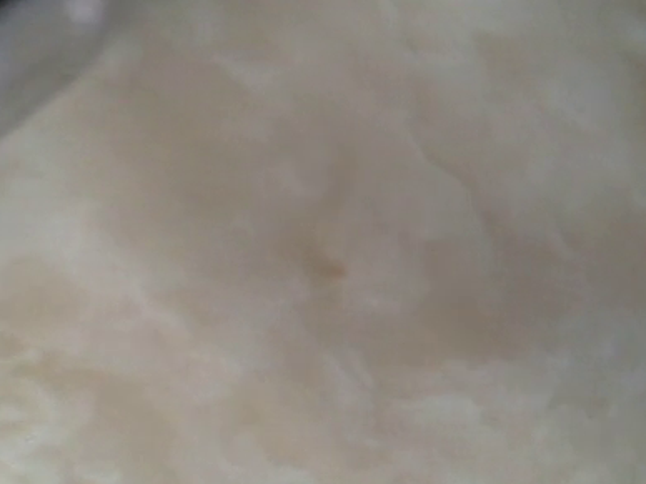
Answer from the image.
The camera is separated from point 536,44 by 8.2 in.
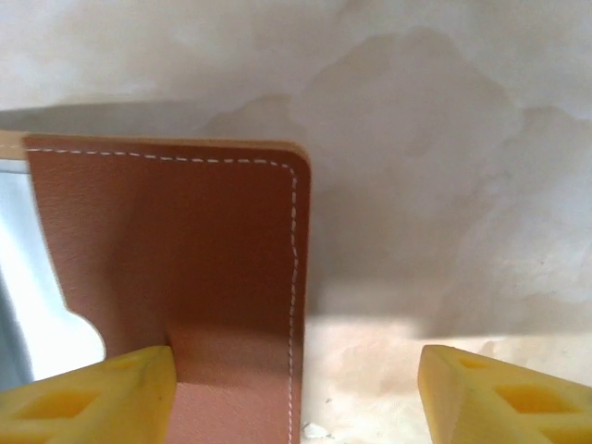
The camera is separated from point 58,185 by 2.9 in.
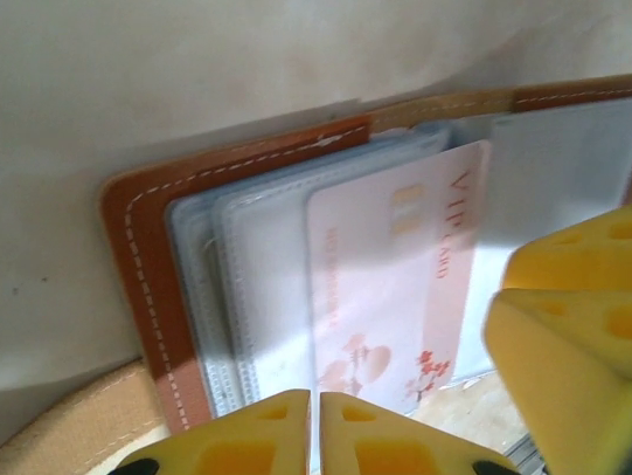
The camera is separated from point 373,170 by 3.9 in.
